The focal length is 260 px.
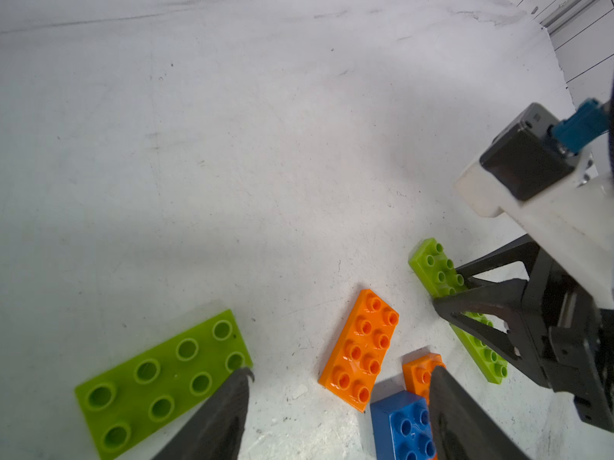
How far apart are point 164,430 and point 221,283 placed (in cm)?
6.6

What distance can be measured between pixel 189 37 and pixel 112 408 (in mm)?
195

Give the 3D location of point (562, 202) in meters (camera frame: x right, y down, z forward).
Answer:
(0.117, -0.012, 0.110)

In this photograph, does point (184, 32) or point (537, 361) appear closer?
point (537, 361)

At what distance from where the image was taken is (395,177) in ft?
0.731

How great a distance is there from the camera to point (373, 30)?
0.850 ft

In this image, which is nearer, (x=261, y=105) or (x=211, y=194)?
(x=211, y=194)

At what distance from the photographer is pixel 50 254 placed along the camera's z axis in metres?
0.122

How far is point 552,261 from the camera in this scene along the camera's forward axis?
14.1cm

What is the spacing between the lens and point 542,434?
9.02 inches

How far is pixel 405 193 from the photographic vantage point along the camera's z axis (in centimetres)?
22.3

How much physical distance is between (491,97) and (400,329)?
335mm

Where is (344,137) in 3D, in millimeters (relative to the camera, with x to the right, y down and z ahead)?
(32, -71, 210)

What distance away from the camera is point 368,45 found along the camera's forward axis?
25.0 centimetres

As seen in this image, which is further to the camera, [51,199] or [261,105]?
[261,105]

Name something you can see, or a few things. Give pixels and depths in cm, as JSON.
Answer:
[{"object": "upturned lime-green brick", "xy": [164, 382], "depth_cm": 11.8}]

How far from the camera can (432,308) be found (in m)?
0.207

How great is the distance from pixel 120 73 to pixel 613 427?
1.019 ft
